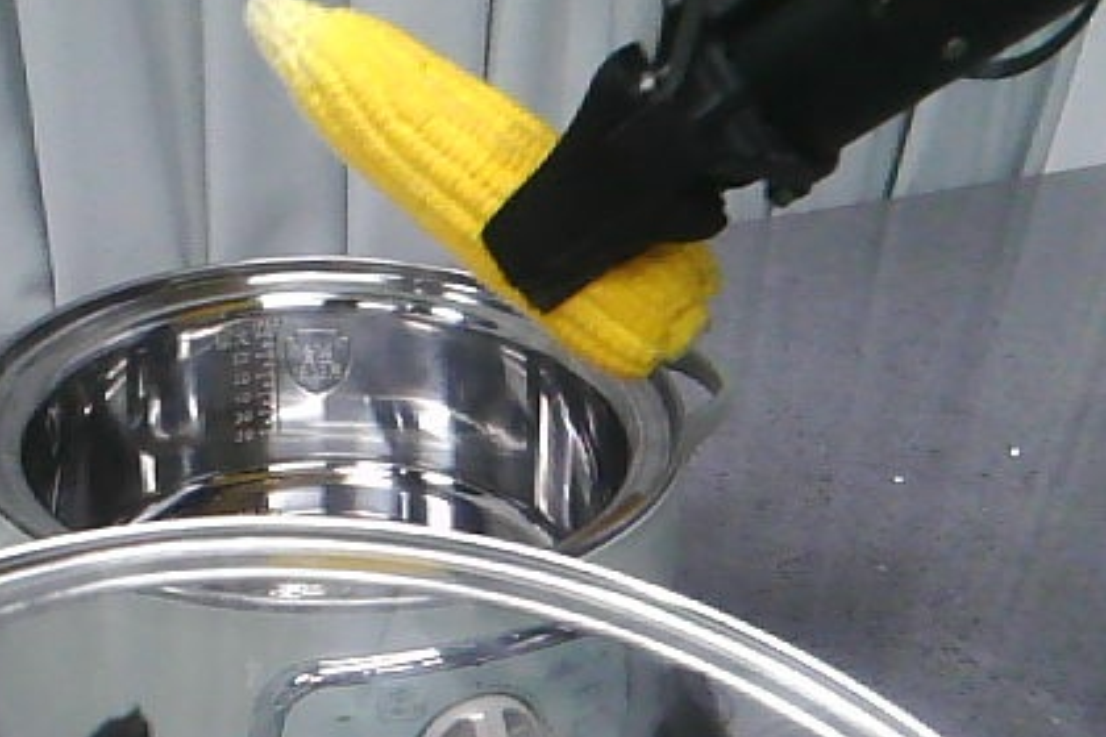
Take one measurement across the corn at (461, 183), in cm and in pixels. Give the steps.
True size ≈ 4.5 cm
Edge pixels: (427, 228), (520, 107)
Size in pixels = √((520 − 427)² + (228 − 107)²) = 153 px
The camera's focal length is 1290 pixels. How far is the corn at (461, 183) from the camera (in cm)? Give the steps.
Distance = focal length × true size / size in pixels = 1290 × 4.5 / 153 = 37.9 cm
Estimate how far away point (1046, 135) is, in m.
1.098
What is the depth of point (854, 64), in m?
0.315
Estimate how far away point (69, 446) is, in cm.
45.4
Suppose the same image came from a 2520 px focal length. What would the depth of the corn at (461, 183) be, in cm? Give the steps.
Distance = focal length × true size / size in pixels = 2520 × 4.5 / 153 = 74.1 cm
